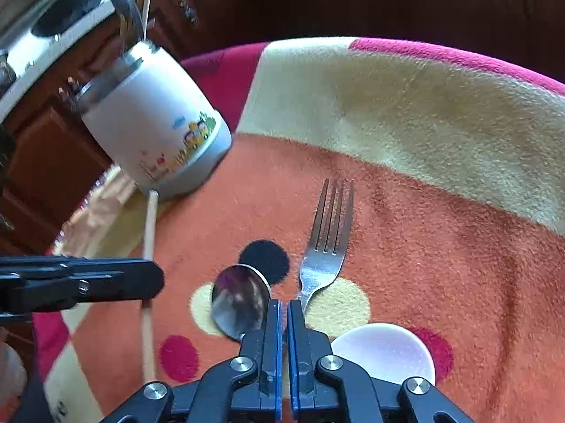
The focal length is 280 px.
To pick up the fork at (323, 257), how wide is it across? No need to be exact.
Approx. 22 mm.
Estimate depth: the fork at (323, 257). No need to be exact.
Approx. 150 mm.
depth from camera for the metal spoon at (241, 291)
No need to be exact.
Approx. 154 mm.
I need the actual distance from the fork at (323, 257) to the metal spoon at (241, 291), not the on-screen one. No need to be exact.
Approx. 50 mm.
